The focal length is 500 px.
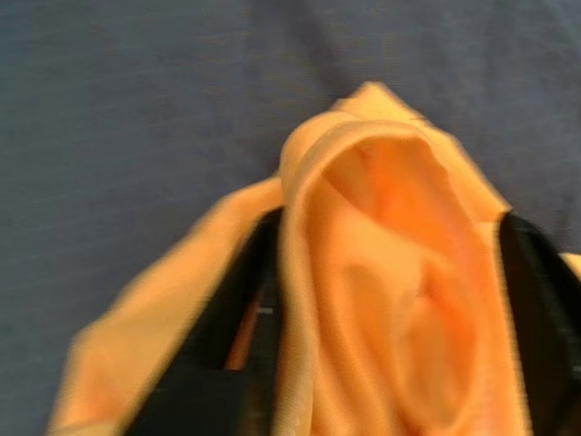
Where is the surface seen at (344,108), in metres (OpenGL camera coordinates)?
(0.018, 0.035, -0.161)

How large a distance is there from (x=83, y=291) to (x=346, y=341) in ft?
0.293

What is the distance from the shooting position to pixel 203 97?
16.3 centimetres

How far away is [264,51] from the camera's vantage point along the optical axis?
0.164 m

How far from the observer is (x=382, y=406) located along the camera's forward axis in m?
0.115

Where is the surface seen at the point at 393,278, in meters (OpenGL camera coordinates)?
(0.025, -0.015, -0.120)

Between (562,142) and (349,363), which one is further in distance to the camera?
(562,142)

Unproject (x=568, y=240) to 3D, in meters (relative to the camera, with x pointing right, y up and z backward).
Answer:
(0.098, -0.008, -0.165)

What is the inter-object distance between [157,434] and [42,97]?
12.8 cm

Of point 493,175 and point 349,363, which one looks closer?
point 349,363

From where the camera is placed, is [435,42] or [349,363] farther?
[435,42]

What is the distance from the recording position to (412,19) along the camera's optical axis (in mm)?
164

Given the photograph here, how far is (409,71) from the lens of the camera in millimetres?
164

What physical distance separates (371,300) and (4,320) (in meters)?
0.114

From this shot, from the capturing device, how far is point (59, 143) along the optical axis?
162 millimetres

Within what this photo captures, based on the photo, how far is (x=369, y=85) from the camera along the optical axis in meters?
0.161

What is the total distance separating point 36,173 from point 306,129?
3.26 inches

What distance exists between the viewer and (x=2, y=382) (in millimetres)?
161

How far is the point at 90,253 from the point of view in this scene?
0.531ft

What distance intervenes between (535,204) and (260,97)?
0.327 feet

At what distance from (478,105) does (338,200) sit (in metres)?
0.073
